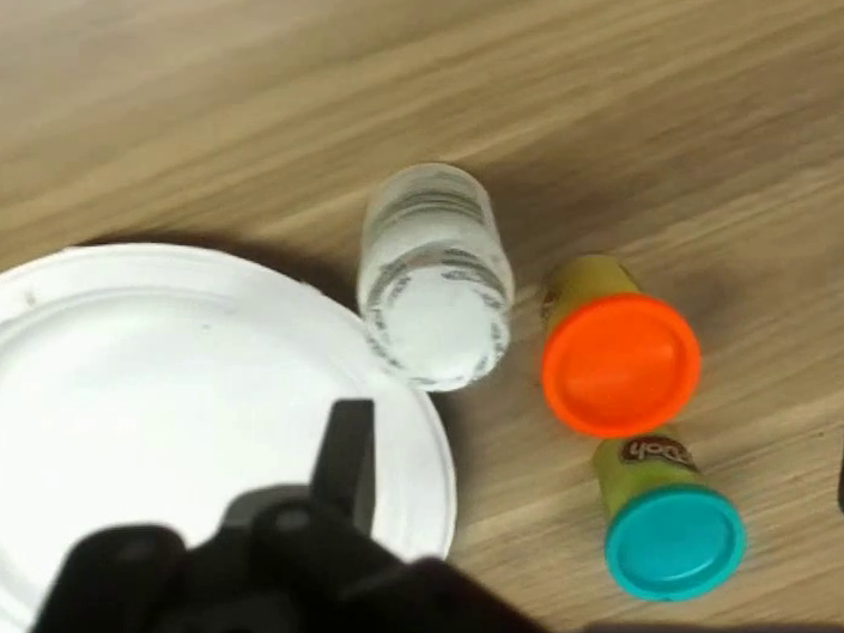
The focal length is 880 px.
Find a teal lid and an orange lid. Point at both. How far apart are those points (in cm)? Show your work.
Teal lid: pixel (674, 546), depth ≈ 32.2 cm
Orange lid: pixel (620, 348), depth ≈ 28.2 cm
Offset in the image plane ≈ 7.9 cm
Depth offset = 32.2 - 28.2 = 4.0 cm
Distance = sqrt(offset in the image plane^2 + depth offset^2) = sqrt(7.9^2 + 4.0^2) = 8.9 cm
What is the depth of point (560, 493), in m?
0.37
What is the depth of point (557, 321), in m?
0.29
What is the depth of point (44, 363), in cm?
32.0
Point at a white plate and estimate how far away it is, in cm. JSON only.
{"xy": [110, 393], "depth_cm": 33.4}
